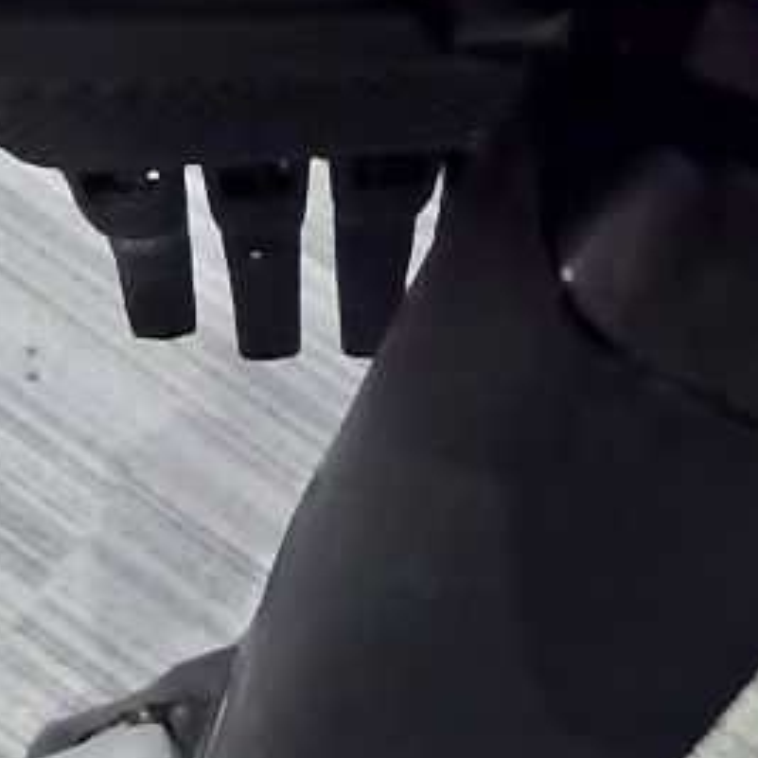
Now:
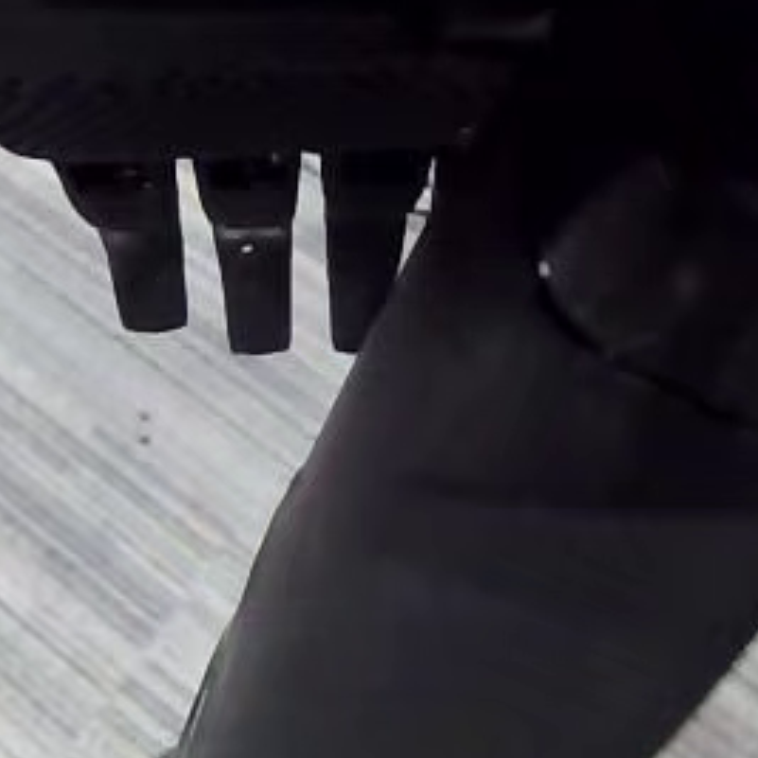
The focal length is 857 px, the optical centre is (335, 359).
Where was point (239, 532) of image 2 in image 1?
[136, 468]
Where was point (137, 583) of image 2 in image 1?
[30, 522]
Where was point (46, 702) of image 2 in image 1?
out of view
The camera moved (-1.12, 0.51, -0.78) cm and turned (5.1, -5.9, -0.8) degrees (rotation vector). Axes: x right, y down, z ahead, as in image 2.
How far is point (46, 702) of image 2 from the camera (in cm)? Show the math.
Match in image 1: out of view, so can't triangulate
Depth by eye: about 58.9 cm
